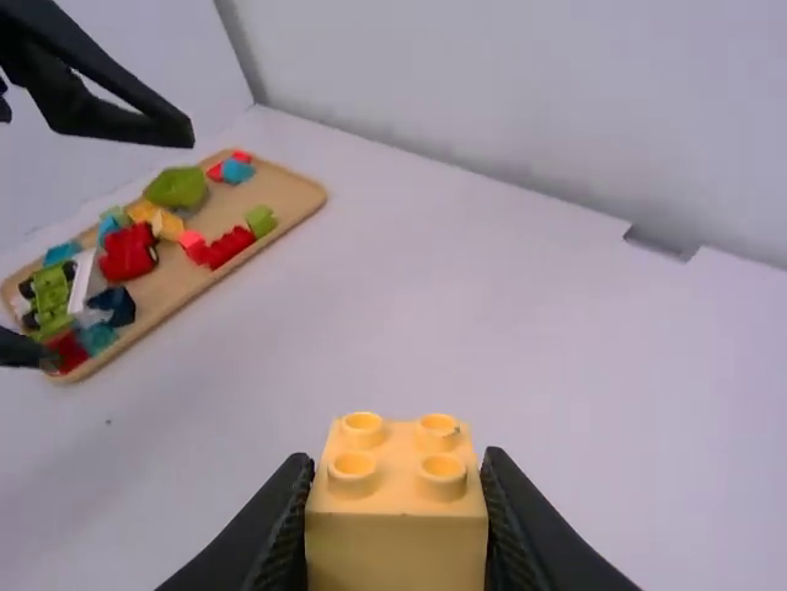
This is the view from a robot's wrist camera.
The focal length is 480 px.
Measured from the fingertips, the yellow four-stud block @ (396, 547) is 0.014 meters away.
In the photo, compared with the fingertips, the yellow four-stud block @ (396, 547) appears lower.
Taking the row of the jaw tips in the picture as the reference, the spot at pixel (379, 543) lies below it.
